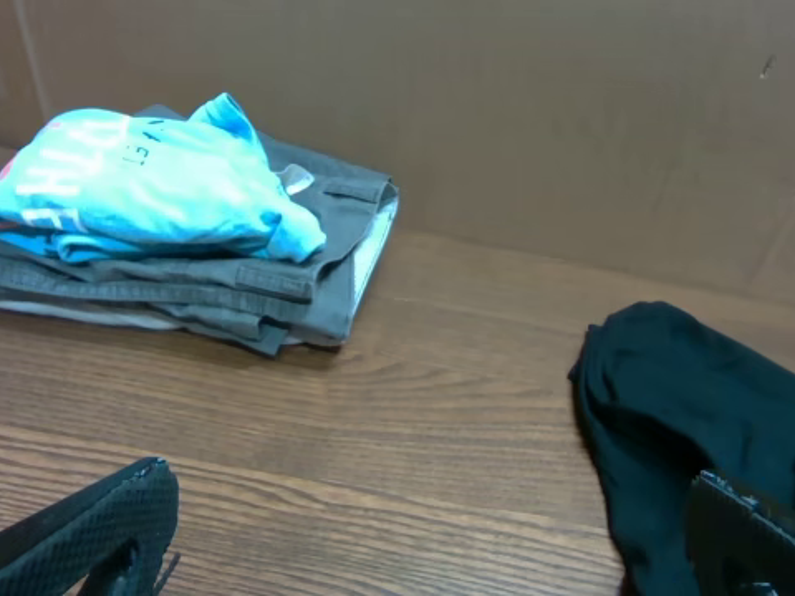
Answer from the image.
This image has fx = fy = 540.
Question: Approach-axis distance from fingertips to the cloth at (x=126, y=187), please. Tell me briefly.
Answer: The gripper's remaining advance to be level with the cloth at (x=126, y=187) is 25.6 cm.

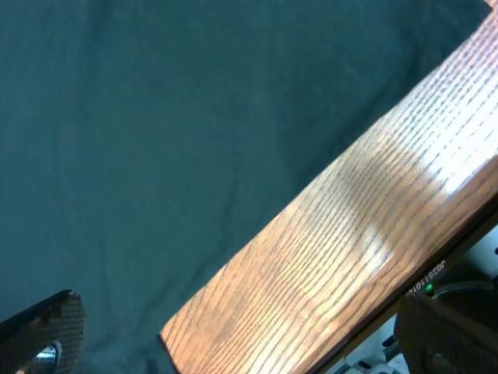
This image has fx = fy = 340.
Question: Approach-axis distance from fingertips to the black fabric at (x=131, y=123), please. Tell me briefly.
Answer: The gripper's remaining advance to be level with the black fabric at (x=131, y=123) is 19.2 cm.

